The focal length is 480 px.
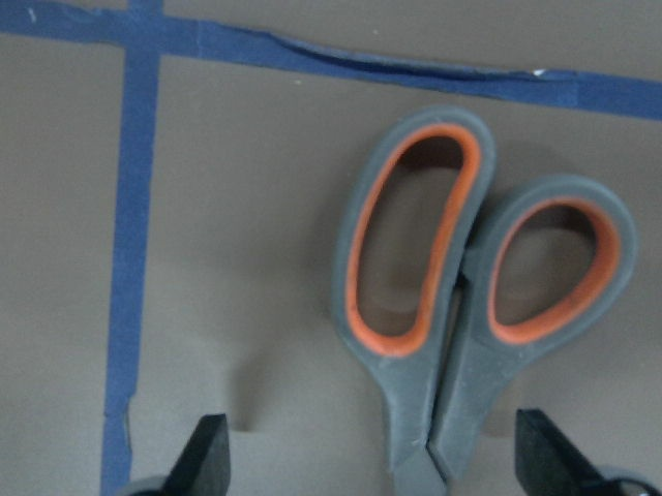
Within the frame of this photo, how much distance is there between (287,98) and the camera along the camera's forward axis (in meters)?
0.13

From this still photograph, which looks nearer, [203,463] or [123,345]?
[203,463]

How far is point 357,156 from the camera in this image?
13.5 centimetres

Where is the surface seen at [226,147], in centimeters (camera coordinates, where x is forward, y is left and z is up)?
(13.6, 3.0, 2.9)

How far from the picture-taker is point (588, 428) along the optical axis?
0.482 feet

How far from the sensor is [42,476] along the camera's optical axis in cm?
15.7

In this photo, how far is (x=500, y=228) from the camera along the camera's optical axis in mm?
132

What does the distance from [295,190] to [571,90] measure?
8.0cm

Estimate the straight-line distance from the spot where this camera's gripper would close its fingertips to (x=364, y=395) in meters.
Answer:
0.02

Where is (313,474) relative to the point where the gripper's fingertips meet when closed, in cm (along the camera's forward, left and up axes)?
(-0.8, 1.8, -1.4)

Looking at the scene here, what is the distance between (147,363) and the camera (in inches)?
5.84

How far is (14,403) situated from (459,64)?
0.557ft

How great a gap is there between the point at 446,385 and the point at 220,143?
3.75 inches

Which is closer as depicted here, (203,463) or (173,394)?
(203,463)

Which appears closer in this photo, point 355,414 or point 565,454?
point 565,454

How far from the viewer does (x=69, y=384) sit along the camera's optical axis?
0.15m

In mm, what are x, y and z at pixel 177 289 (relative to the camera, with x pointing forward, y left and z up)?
(144, 46, -12)

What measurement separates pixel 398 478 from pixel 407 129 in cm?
10.4

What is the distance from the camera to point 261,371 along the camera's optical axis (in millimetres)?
147

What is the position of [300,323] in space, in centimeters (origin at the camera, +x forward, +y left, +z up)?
(14.4, 1.0, -2.2)

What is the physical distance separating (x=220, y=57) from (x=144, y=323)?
0.267 feet

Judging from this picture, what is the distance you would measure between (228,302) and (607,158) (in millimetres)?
116

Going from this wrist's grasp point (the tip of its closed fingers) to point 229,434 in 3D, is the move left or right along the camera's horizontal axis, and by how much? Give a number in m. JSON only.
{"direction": "left", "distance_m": 0.045}

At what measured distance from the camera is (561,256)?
13.8 cm
